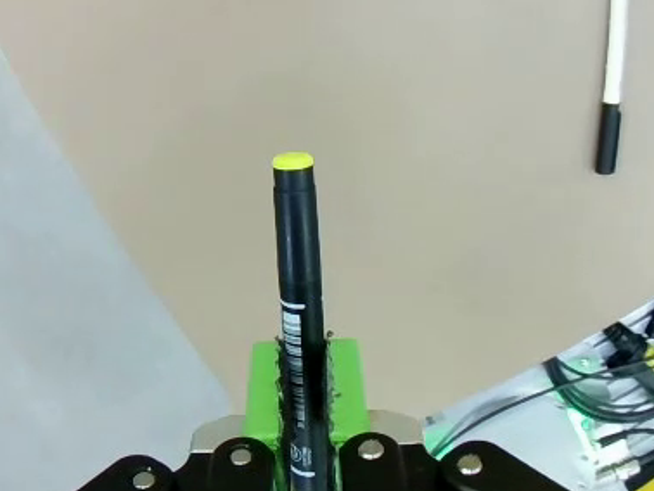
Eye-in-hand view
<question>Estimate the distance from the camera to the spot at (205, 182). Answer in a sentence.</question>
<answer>The distance between the lens and the spot at (205, 182) is 0.421m.</answer>
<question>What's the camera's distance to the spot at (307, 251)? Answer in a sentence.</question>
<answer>Along the camera's viewing axis, the spot at (307, 251) is 0.148m out.</answer>
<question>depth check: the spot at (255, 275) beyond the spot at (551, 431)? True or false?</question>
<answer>False.</answer>
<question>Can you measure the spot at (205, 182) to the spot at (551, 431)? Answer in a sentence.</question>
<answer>The real-world distance between the spot at (205, 182) and the spot at (551, 431) is approximately 0.450m.</answer>
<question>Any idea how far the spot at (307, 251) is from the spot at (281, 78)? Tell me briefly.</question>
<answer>Straight-line distance, the spot at (307, 251) to the spot at (281, 78): 0.270m.</answer>
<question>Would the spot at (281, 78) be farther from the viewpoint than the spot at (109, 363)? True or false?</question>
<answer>False.</answer>
